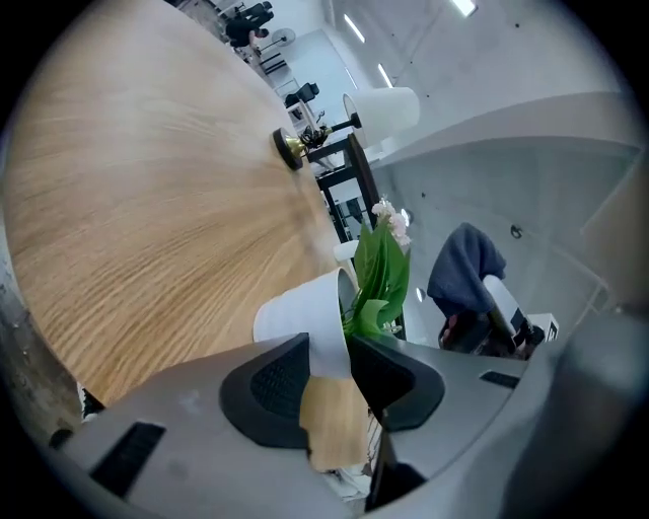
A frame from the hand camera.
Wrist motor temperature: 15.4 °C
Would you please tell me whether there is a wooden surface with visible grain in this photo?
Yes, there is.

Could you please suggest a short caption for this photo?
Gripper near a potted plant on a wooden table

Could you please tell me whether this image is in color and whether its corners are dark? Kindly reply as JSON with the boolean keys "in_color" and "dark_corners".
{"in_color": true, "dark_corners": true}

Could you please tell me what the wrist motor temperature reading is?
15.4 °C

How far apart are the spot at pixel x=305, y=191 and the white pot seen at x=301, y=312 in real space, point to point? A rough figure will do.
17 in.

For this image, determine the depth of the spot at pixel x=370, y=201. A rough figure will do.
29 in.

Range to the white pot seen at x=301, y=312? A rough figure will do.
5 in.

